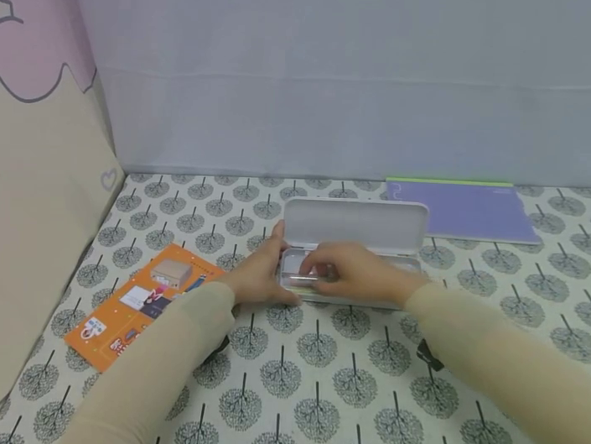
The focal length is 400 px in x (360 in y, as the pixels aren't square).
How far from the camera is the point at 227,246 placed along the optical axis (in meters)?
0.65

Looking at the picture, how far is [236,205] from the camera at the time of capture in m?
0.72

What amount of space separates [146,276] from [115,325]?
90 mm

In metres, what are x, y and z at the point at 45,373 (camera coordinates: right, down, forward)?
(-0.328, 0.221, 0.489)

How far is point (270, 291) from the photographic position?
53.8cm

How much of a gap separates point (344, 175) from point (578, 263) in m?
0.36

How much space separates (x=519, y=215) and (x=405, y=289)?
0.35 m

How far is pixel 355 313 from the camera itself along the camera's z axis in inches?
22.73

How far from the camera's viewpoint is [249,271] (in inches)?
20.08

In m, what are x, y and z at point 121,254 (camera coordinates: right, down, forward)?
(-0.288, 0.060, 0.632)

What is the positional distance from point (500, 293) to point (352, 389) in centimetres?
26.0

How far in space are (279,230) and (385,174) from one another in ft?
0.89

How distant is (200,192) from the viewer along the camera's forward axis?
0.74m

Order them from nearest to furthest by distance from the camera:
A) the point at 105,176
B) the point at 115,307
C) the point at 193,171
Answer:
the point at 115,307 < the point at 105,176 < the point at 193,171

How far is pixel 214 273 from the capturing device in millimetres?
597

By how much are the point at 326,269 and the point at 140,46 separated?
1.594 ft

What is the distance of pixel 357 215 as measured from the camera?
0.60 m

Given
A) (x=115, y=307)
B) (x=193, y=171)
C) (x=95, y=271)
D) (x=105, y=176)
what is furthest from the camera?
(x=193, y=171)

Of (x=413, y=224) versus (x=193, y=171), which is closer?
(x=413, y=224)

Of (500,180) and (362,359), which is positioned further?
(500,180)

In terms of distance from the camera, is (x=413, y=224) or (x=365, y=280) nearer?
(x=365, y=280)

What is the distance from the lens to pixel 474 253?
0.66 metres

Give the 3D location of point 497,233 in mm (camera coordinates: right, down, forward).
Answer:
(309, 17, 688)
